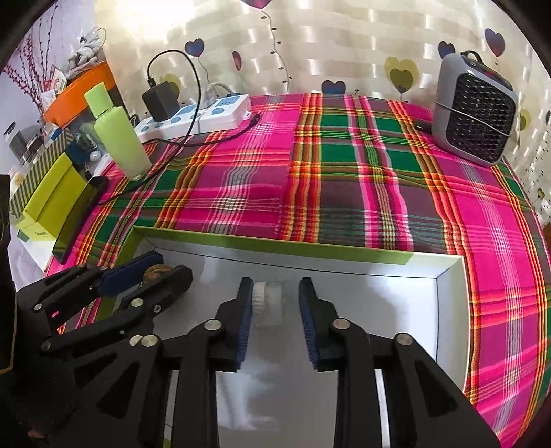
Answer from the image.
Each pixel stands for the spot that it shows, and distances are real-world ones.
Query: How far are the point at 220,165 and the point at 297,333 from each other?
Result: 18.6 cm.
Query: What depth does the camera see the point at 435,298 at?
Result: 11.0 cm.
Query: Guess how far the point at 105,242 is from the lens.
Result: 19.8 cm.
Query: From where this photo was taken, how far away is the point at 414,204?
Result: 15.7 cm.
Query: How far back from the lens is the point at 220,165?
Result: 22.3 cm.
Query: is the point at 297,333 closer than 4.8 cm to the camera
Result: Nope.
